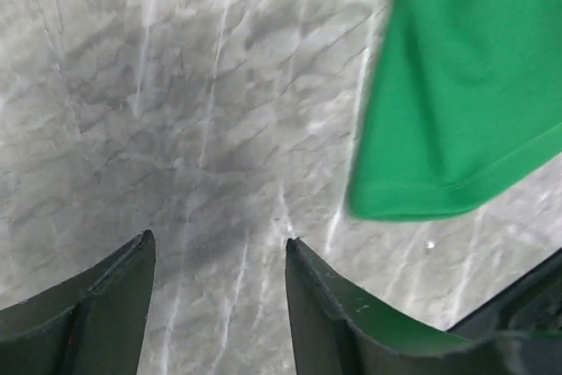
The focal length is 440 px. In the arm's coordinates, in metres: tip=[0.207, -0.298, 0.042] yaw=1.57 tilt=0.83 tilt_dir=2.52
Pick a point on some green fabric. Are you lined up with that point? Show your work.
Green fabric: at (483, 90)
Where the gripper would land if lowered vertically: (178, 221)
Offset right in the picture: about 0.176 m
Offset up in the picture: about 0.051 m
Picture right, in the arm's axes = (cos(yaw), sin(yaw)) = (cos(1.57), sin(1.57)) = (0.001, 1.000)
Picture up, in the arm's axes = (-sin(yaw), cos(yaw)) = (-1.000, 0.001)
Move = offset right * picture right + offset up * picture up = 0.176 * (0.001, 1.000) + 0.051 * (-1.000, 0.001) = (-0.051, 0.176) m
Target = tip + move = (0.207, -0.298) + (-0.051, 0.176) = (0.156, -0.122) m
Distance to move = sqrt((-0.051)^2 + 0.176^2) = 0.183 m
Lined up (within 0.02 m)? 0.183 >= 0.02, so no
